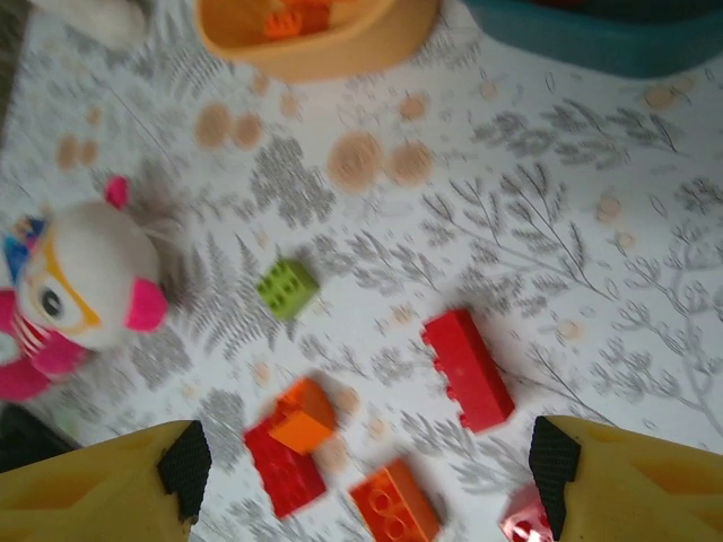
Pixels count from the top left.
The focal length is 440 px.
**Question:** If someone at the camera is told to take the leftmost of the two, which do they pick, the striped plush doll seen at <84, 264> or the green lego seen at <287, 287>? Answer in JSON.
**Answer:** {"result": "the striped plush doll"}

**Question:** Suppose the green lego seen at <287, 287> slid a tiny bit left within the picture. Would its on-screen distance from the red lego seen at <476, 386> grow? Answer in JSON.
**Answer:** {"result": "yes"}

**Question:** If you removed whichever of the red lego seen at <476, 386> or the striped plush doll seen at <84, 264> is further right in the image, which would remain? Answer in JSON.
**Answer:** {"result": "the striped plush doll"}

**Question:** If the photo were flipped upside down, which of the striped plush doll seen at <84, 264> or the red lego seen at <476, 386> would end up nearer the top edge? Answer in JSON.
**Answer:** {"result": "the red lego"}

